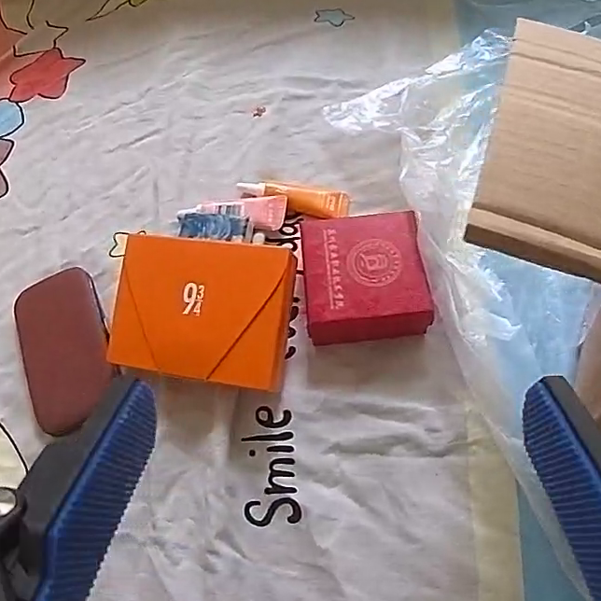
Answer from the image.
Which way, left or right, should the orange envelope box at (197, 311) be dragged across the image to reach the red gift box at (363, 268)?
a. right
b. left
a. right
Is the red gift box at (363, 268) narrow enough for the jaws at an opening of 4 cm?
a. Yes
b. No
b. No
